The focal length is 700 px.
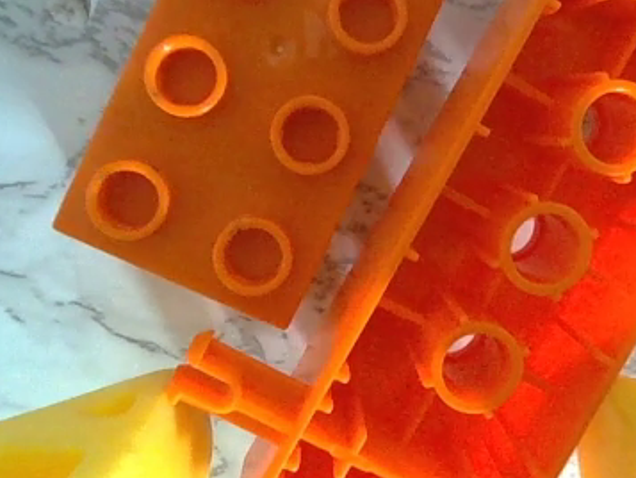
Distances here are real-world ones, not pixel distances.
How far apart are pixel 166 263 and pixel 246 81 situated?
0.079 ft

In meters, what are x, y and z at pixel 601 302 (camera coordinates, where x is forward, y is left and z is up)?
(0.084, -0.035, -0.008)

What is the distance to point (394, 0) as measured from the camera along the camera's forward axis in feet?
0.26

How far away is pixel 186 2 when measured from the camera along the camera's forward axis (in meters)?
0.08

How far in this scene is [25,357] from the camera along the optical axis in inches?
4.32

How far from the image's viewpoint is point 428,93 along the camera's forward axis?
0.10 metres

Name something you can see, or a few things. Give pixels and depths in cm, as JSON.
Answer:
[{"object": "long orange brick", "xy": [549, 247], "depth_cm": 8.6}]

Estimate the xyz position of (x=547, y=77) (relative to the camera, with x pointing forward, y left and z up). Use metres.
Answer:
(0.088, -0.030, 0.021)

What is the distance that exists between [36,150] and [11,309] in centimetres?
2.4

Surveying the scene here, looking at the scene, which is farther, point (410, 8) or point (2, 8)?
point (2, 8)

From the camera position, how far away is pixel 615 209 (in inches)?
3.43

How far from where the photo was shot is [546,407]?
8.6cm

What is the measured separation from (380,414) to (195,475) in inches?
0.97

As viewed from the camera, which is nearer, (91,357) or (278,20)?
(278,20)

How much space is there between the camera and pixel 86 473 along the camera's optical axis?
0.07 m

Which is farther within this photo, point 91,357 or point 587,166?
point 91,357

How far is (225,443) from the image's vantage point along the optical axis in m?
0.11
